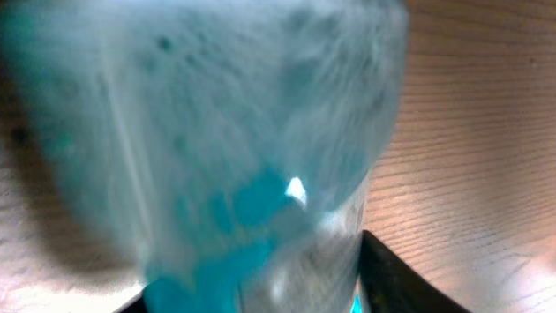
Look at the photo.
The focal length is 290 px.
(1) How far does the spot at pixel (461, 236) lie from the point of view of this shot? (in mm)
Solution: around 162 millimetres
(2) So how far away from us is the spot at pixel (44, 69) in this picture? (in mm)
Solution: around 68 millimetres
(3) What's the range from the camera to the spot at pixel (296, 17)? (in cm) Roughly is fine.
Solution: around 9 centimetres
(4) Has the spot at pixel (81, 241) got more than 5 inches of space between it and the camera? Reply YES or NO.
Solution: NO
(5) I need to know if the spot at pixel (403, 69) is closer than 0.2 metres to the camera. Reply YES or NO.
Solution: YES
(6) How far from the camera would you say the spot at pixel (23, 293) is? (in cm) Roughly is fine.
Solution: around 8 centimetres
